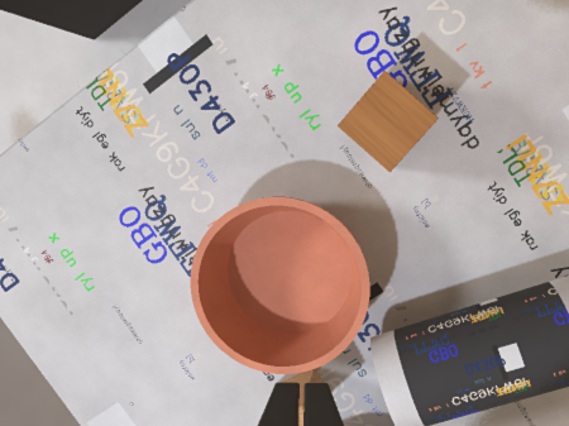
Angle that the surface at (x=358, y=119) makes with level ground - 0 deg
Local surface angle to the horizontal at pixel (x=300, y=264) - 0 deg
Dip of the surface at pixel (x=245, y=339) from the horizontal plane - 78 deg
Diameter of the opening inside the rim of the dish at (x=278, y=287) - 9.8cm
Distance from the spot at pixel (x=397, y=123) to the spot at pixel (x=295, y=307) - 14.4cm
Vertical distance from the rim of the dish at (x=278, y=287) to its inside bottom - 3.9cm
